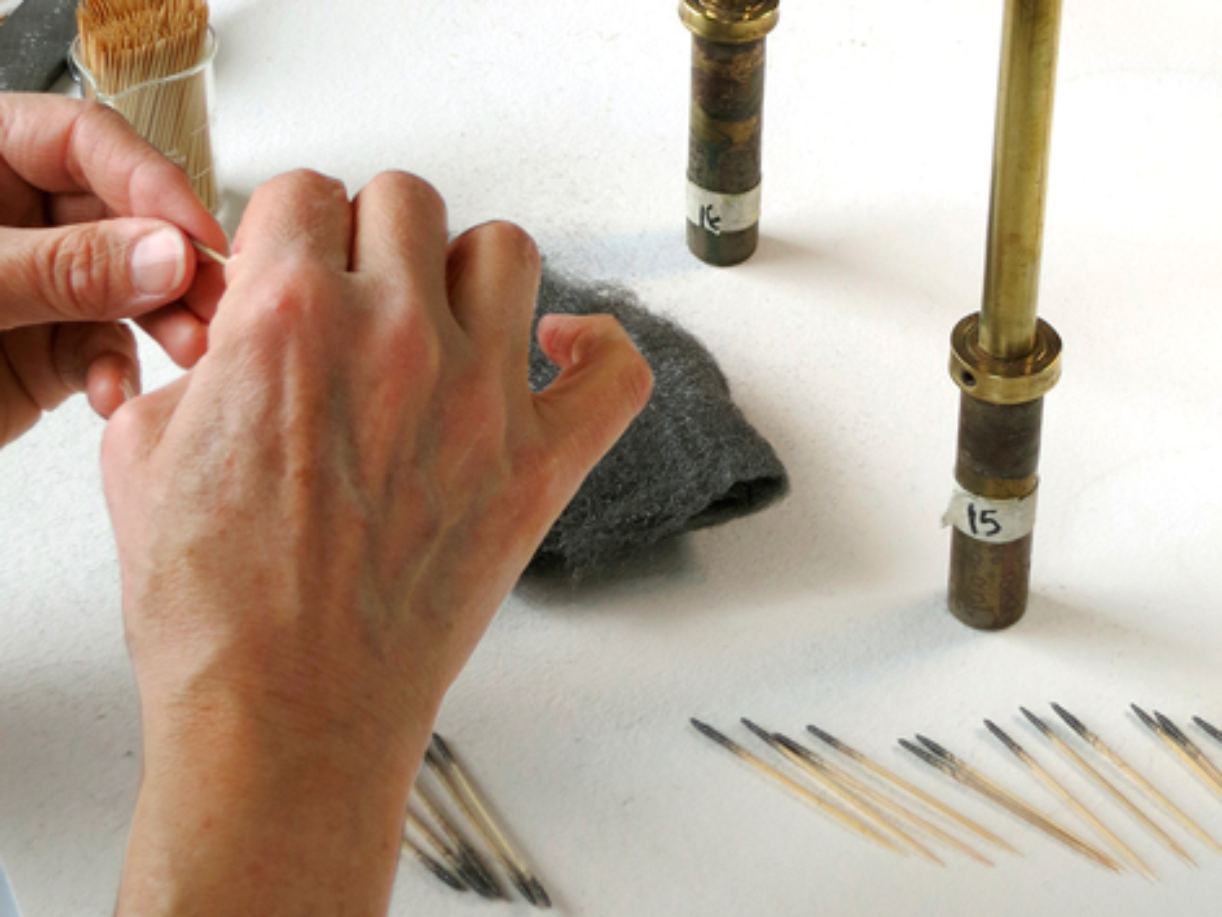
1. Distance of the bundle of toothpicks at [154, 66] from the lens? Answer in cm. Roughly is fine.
approx. 79 cm
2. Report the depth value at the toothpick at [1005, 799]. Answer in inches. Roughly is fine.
approx. 27 in
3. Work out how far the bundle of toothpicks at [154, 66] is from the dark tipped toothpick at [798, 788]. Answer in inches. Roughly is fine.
approx. 10 in
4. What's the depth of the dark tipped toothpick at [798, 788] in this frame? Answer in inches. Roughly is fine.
approx. 27 in
